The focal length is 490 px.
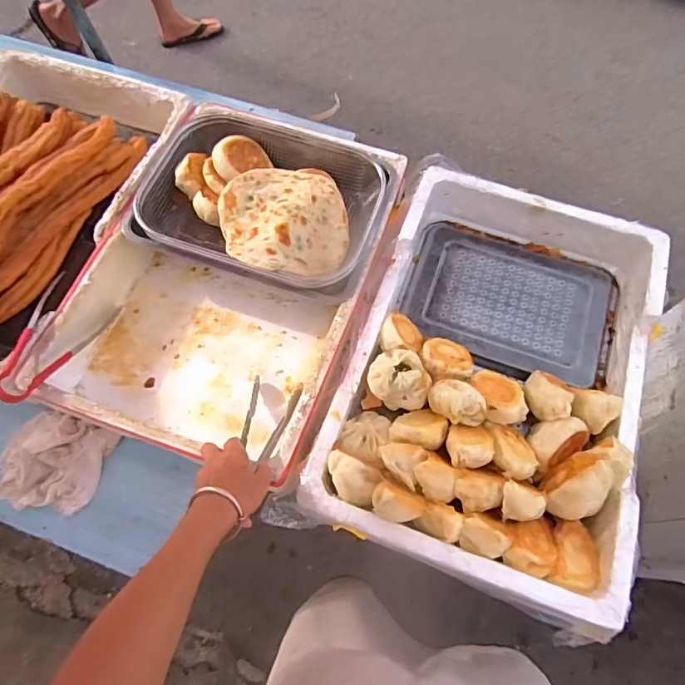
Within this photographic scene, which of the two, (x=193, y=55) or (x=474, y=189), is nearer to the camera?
(x=474, y=189)

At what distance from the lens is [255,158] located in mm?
849

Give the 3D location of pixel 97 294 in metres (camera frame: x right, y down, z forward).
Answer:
(-0.387, -0.076, 0.767)

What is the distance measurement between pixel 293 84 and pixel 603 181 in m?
1.33

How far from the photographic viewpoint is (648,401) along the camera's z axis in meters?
1.29

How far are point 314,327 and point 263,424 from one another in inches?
7.23

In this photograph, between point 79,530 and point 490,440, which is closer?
point 490,440

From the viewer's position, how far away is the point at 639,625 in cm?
131.1

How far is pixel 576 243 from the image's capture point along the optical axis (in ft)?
2.71

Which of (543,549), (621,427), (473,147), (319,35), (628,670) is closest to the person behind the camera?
(543,549)

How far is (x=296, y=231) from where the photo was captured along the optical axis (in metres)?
0.77

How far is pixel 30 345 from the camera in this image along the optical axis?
2.273 ft

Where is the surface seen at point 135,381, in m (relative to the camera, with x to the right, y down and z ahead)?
(-0.329, 0.061, 0.772)

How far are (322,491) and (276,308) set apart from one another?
1.158ft

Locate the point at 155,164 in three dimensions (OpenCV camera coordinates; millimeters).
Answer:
(-319, -305, 829)

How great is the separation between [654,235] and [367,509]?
62.7 cm

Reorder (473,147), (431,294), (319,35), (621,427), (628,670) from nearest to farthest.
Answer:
(621,427) → (431,294) → (628,670) → (473,147) → (319,35)

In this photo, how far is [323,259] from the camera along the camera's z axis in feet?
2.63

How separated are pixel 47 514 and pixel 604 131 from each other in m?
2.27

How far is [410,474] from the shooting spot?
60.8 cm

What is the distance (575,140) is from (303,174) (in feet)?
5.37

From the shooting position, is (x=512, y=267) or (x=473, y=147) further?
(x=473, y=147)

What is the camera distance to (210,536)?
18.27 inches
